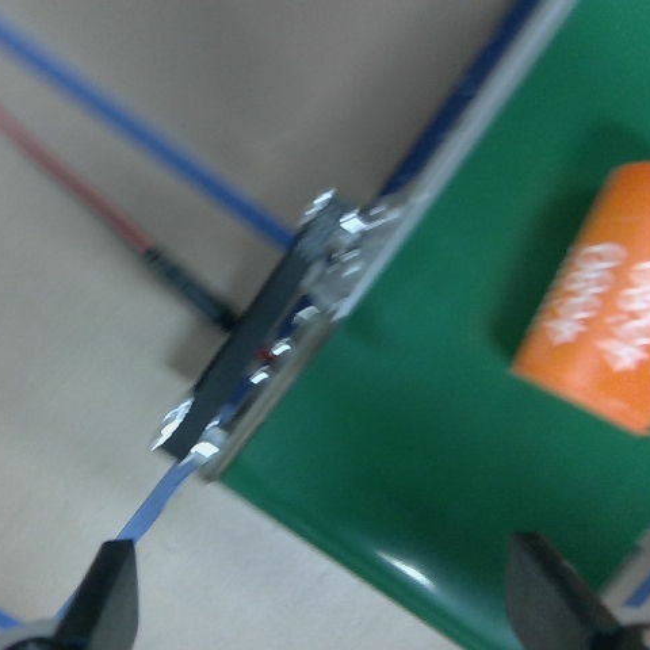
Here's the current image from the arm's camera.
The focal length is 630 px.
need to line the fingers up with the orange cylinder near (611, 339), which way, left or right?
right
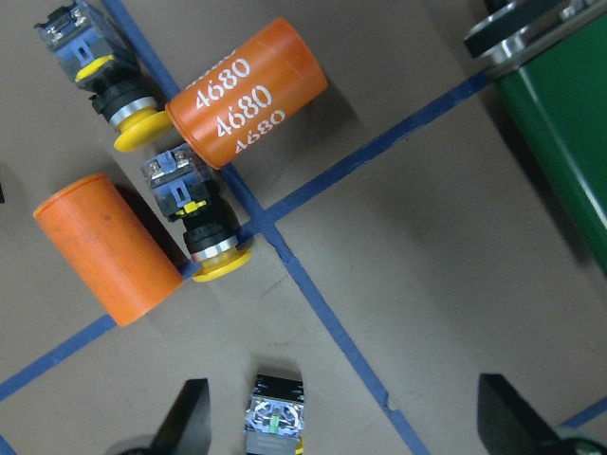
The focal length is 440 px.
need to line the fingers up with the orange cylinder near (272, 75), which way, left or right?
left
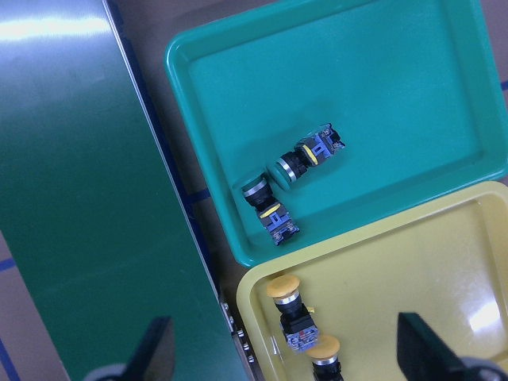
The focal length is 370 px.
need to line the fingers up with the yellow button near (282, 286), which way, left or right?
right
